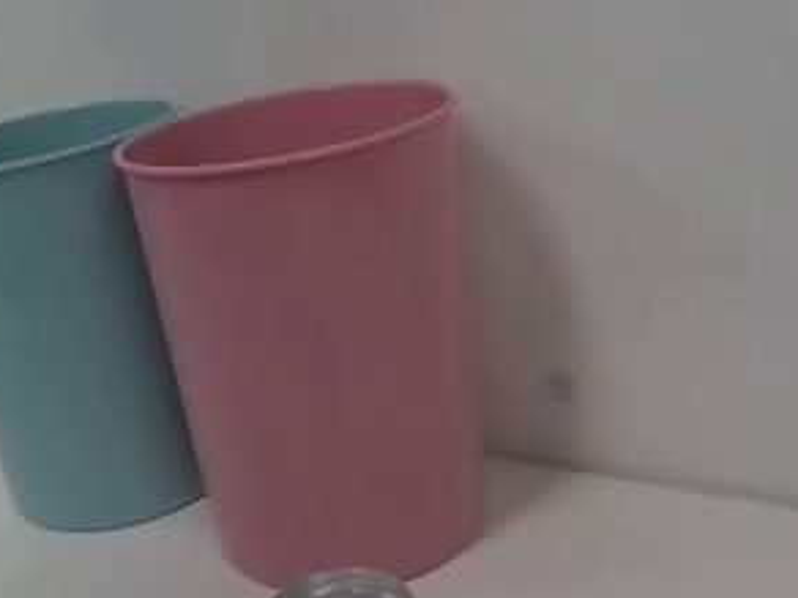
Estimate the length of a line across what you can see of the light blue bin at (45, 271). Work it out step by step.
Physical size: about 26.1 cm
Edges: (33, 117), (66, 528)
Size in the image = sqrt((66 - 33)^2 + (528 - 117)^2) = 412 px
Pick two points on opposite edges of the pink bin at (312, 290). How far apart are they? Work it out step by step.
Physical size: about 14.1 cm
Edges: (173, 349), (467, 324)
Size in the image = sqrt((467 - 173)^2 + (349 - 324)^2) = 295 px
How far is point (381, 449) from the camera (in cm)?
50.5
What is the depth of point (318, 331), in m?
0.477
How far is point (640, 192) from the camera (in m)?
0.514
